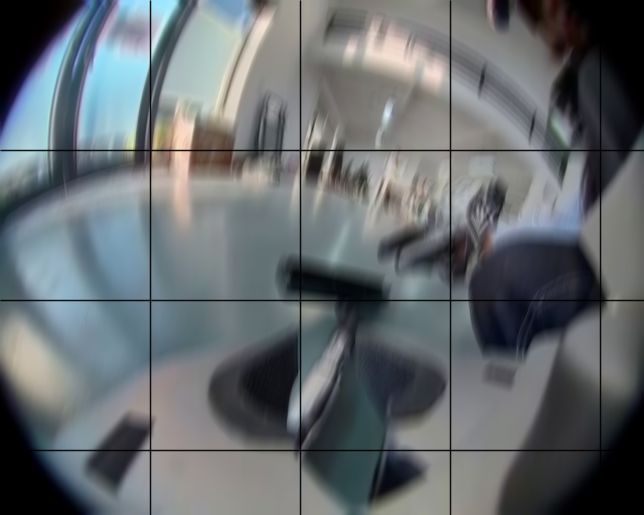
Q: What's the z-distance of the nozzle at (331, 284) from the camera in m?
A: 0.20
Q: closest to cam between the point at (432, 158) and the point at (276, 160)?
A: point at (276, 160)
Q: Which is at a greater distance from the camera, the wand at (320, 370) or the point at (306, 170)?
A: point at (306, 170)
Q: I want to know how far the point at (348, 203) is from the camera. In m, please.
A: 1.43
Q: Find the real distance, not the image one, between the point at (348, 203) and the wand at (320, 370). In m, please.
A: 1.46
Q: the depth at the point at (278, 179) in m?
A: 1.62
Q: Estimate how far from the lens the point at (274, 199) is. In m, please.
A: 0.81
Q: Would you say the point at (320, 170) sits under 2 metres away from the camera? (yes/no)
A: No
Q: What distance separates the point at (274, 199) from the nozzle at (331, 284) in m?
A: 0.78
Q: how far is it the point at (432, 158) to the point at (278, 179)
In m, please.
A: 6.99
